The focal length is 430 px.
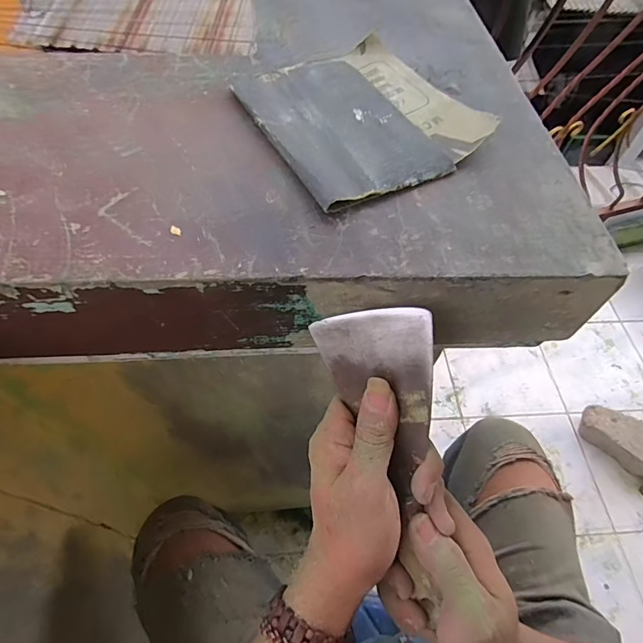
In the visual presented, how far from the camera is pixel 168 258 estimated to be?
0.22m

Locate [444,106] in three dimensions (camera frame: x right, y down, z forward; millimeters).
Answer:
(83, -144, 287)

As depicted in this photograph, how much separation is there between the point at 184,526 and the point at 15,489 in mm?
175

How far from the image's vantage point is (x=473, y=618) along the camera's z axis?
0.23 meters

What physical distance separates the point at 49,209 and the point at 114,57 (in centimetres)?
16.2

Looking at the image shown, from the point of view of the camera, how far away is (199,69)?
31.4cm

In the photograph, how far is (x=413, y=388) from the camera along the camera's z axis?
9.37 inches

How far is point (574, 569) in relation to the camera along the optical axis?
0.46 m

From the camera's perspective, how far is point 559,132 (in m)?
1.18

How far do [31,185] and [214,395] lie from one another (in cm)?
26.7

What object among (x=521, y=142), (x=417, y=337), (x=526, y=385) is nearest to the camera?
(x=417, y=337)

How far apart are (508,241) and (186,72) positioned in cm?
25.5

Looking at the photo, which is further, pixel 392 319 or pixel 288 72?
pixel 288 72

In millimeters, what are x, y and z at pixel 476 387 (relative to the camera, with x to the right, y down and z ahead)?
(435, 185, 1204)

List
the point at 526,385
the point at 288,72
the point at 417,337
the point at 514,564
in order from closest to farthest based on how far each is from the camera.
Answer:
1. the point at 417,337
2. the point at 288,72
3. the point at 514,564
4. the point at 526,385

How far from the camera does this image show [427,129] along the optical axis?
28.4 cm

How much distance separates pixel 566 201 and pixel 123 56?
327 millimetres

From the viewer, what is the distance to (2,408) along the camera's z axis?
411 millimetres

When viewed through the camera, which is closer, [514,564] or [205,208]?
[205,208]

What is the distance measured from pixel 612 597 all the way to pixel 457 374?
0.59 m

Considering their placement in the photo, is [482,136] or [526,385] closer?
[482,136]

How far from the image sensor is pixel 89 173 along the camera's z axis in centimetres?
24.5

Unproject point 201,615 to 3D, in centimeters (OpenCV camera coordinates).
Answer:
(-12.2, 29.9, 43.5)
